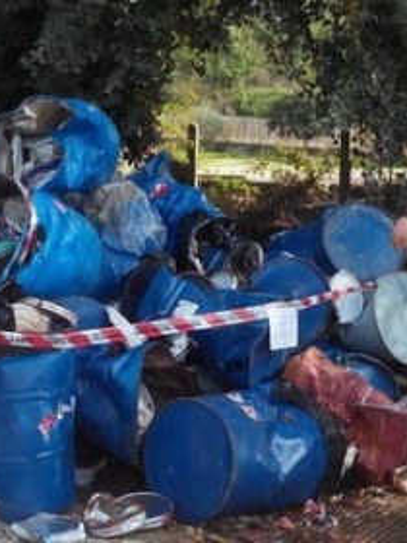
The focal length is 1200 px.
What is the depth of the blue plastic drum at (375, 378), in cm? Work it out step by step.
Edge pixels: (342, 354), (400, 395)
True size ≈ 35.8 cm
Size in pixels = √((400 - 342)² + (395 - 354)²) = 71 px
Depth = focal length × true size / size in pixels = 1200 × 35.8 / 71 = 605.1 cm
